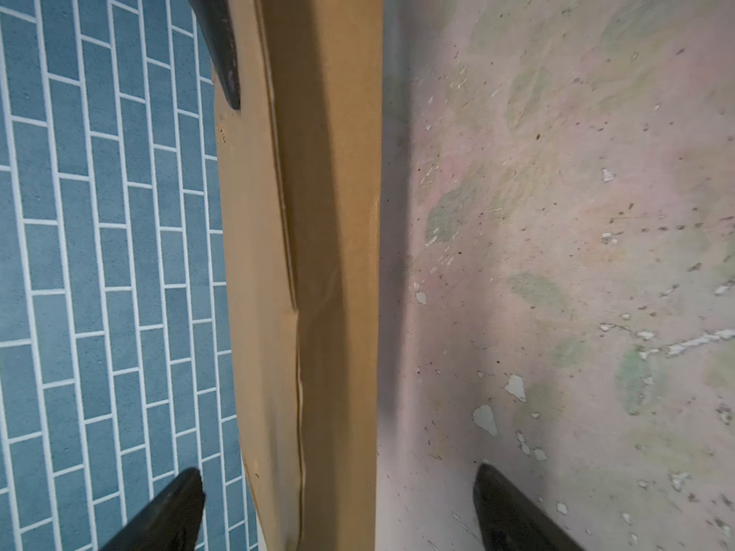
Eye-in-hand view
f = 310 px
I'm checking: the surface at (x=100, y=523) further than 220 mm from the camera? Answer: Yes
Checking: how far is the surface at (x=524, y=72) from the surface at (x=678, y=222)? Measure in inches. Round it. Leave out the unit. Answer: 5
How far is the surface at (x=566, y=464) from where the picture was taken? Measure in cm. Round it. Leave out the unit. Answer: 20
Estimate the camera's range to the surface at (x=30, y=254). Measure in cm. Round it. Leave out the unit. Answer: 38
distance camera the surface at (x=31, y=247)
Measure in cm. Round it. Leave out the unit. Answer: 38
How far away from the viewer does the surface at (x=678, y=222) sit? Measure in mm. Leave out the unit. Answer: 170
